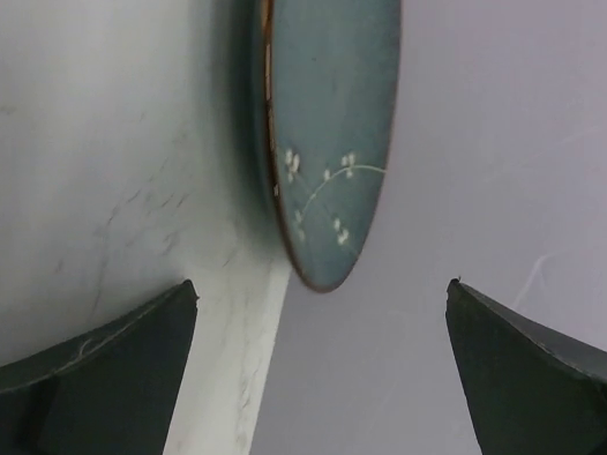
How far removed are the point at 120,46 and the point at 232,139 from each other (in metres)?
0.064

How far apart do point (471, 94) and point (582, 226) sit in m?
0.117

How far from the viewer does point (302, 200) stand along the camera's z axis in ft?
0.717

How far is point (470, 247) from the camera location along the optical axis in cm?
28.9

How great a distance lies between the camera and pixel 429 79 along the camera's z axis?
32.6 cm

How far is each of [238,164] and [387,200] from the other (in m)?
0.154

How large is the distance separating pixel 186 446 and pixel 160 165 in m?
0.112

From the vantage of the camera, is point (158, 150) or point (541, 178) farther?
point (541, 178)

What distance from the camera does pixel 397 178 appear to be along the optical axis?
31.3 centimetres

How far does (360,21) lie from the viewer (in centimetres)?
25.2

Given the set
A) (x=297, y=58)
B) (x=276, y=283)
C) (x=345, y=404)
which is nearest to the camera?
(x=297, y=58)

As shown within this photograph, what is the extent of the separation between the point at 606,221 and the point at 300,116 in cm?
20.4

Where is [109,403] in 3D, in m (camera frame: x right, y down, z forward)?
(-0.040, 0.036, 0.093)

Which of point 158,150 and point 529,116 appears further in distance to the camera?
point 529,116

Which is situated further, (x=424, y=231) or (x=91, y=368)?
(x=424, y=231)

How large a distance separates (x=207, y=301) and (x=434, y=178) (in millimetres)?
192

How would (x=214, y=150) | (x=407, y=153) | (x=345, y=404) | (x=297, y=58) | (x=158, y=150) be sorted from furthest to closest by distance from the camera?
(x=407, y=153) > (x=345, y=404) > (x=297, y=58) > (x=214, y=150) > (x=158, y=150)

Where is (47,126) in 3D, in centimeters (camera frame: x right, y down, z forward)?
(-5.5, -2.2, 9.9)

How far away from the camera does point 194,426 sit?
182 mm

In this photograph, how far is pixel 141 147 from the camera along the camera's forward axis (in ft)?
0.420

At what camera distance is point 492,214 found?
0.954 feet

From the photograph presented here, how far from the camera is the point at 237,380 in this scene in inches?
8.51

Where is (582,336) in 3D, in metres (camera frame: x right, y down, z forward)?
(0.167, 0.065, 0.260)
